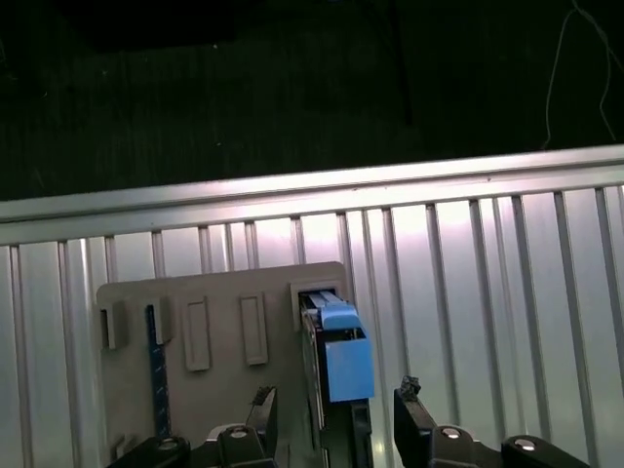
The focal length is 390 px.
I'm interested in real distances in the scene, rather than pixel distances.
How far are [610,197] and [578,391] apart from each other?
0.176 m

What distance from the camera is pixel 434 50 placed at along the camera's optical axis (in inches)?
46.92

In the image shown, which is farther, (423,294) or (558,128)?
(558,128)

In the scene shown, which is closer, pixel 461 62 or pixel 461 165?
pixel 461 165

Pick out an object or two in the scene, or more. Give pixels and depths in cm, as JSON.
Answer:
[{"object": "disk", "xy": [336, 366], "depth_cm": 17.0}]

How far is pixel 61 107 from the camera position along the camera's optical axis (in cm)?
112.4

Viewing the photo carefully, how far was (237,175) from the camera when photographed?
114.5 centimetres

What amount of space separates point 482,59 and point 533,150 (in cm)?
32.9

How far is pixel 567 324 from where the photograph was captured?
0.338 m

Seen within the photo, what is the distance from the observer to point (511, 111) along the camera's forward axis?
1.204 metres

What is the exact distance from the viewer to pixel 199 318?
1.011ft

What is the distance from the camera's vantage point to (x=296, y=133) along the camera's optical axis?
1.154 metres

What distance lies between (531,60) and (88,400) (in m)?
1.449

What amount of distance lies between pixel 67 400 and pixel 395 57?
1.200 m

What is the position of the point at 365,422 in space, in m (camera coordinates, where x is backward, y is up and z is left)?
(-0.177, -0.085, -0.024)

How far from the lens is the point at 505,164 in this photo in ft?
1.124

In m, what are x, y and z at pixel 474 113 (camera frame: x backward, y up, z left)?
(-1.193, 0.388, -0.505)
